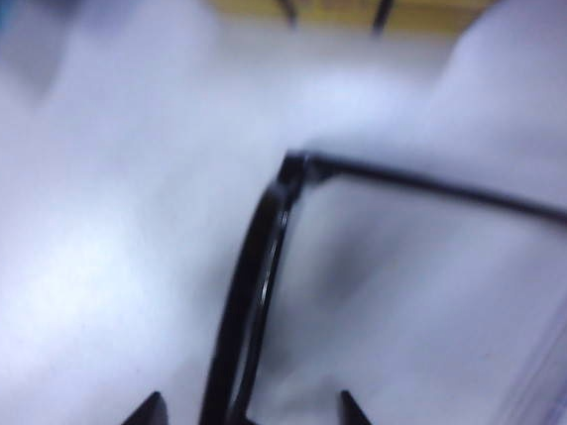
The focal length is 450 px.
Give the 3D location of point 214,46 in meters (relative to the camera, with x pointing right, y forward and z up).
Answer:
(-0.017, 0.114, 0.041)

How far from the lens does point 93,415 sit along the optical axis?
0.14 m

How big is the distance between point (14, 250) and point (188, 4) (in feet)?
0.27

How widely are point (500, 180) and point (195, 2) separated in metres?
0.09

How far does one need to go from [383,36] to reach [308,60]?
0.060 ft

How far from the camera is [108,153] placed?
0.400 feet

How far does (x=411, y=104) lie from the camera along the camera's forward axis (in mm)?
109

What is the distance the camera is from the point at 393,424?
0.397 ft

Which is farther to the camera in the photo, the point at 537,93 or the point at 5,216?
the point at 5,216

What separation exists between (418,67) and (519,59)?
23 mm

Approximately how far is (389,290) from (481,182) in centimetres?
3.5

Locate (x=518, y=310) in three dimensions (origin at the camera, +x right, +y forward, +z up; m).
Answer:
(0.059, 0.111, -0.024)

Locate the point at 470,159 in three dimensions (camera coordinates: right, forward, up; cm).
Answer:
(4.5, 10.8, 1.3)

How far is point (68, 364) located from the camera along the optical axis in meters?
0.13

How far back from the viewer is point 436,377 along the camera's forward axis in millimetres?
117

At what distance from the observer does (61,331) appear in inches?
5.20

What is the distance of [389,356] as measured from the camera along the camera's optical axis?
0.388ft

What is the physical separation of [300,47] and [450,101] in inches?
1.51

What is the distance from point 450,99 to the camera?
0.351 ft

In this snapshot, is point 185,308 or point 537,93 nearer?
point 537,93
